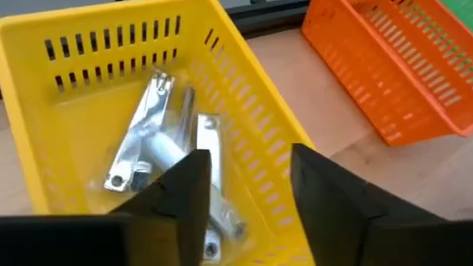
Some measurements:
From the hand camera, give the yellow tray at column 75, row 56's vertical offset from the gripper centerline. Up 2.4 cm
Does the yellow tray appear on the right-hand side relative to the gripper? No
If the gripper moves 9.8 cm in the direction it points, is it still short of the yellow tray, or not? No
